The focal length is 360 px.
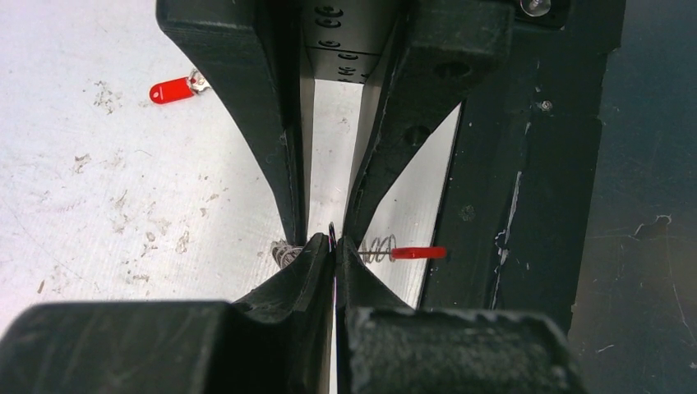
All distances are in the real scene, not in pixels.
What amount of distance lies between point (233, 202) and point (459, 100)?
0.28m

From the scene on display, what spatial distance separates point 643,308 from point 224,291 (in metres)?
0.38

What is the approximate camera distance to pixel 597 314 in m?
0.32

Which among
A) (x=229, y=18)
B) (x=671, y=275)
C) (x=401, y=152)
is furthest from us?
(x=671, y=275)

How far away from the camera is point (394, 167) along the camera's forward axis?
4.99 inches

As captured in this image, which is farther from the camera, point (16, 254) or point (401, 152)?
point (16, 254)

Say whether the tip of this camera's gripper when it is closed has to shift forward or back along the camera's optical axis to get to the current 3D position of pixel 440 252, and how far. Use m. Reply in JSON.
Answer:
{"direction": "forward", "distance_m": 0.179}

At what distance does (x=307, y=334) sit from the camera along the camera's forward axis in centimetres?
7.4

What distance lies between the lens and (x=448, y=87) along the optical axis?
9.0 centimetres

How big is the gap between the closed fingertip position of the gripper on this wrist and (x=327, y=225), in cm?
18.5

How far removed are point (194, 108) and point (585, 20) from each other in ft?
1.33

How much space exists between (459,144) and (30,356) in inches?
13.67

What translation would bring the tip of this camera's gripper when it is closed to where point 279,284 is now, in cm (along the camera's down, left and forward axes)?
(0.4, 1.2, -5.9)

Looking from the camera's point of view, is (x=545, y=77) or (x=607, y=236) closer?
(x=607, y=236)

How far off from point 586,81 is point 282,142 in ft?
1.18

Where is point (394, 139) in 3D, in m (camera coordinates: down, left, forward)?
(-0.020, -0.016, 0.114)

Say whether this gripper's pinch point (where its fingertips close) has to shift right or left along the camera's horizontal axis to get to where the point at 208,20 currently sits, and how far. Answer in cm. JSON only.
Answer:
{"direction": "left", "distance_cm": 2.4}

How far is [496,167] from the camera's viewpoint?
33.8cm

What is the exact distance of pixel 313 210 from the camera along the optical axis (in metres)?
0.34

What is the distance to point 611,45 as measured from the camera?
0.35m

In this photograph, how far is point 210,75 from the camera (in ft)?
0.30

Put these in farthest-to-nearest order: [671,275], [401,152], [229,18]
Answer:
[671,275] → [401,152] → [229,18]

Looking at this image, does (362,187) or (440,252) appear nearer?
(362,187)

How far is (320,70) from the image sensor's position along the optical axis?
146 millimetres

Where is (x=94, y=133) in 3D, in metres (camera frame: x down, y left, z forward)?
(-0.068, 0.252, 0.351)

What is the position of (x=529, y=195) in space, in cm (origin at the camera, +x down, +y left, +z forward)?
(-0.6, -17.3, 33.4)

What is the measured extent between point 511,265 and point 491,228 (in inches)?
1.50
